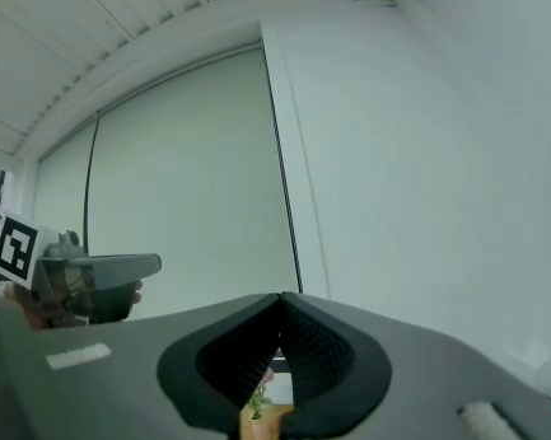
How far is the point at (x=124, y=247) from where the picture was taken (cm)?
111.3cm

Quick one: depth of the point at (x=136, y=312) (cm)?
107.2cm

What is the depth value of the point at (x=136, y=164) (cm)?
113.0cm

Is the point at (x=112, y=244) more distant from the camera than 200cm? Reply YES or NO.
NO

